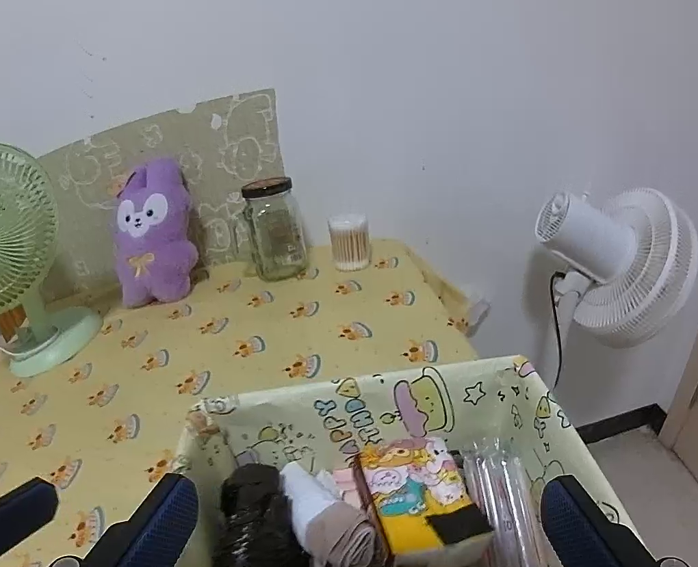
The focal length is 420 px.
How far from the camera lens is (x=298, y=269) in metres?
0.618

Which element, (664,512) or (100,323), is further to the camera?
(664,512)

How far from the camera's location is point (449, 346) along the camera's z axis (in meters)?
0.415

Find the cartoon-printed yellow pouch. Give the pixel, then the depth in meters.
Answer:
(427, 513), 0.166 meters

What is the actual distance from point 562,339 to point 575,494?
67.6cm

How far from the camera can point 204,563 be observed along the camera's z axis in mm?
160

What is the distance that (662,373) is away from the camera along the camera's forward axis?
39.36 inches

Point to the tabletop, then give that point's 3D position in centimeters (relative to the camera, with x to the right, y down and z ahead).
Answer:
(249,328), at (-11.9, 5.2, 49.4)

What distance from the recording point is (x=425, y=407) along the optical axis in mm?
228

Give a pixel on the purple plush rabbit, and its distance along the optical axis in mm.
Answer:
(152,239), 574 mm

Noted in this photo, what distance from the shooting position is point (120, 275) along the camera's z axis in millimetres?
588

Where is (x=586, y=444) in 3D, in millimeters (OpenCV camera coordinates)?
(746, 476, 1097)

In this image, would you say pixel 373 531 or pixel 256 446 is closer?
pixel 373 531

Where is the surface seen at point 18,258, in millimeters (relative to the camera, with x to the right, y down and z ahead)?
(-402, -52, 399)

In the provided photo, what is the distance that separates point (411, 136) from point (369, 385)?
54.4 cm

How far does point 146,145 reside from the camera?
2.007ft

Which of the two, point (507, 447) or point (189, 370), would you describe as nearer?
point (507, 447)

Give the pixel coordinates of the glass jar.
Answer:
(275, 228)

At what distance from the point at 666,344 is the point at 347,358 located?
1046 mm

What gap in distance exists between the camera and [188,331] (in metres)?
0.509

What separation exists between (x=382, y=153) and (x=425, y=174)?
83 mm
